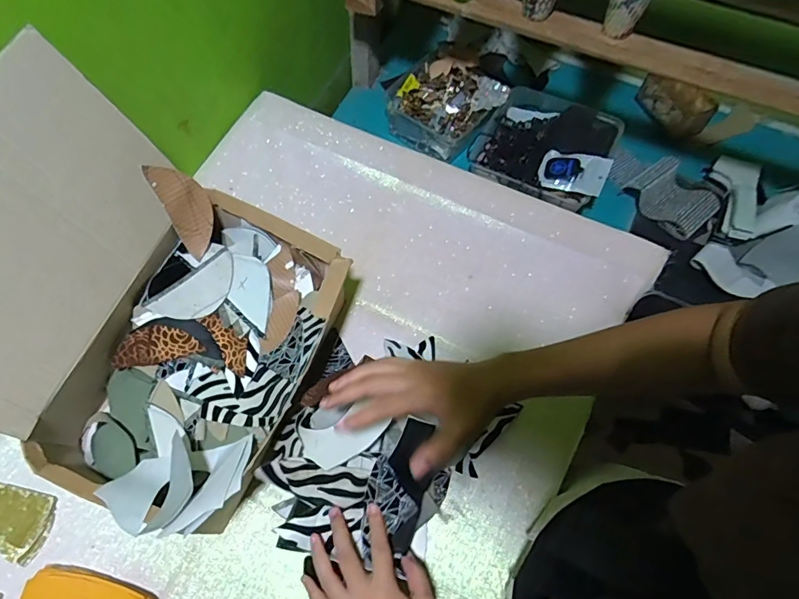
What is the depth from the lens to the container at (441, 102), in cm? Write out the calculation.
Edge pixels: (480, 55), (402, 141)
True size across the line of sight ≈ 20.3 cm
Size in the image = sqrt((480 - 402)^2 + (141 - 55)^2) = 116 px
Focal length ≈ 460 px
Distance = focal length * true size / size in the image = 460 * 20.3 / 116 = 80.5 cm
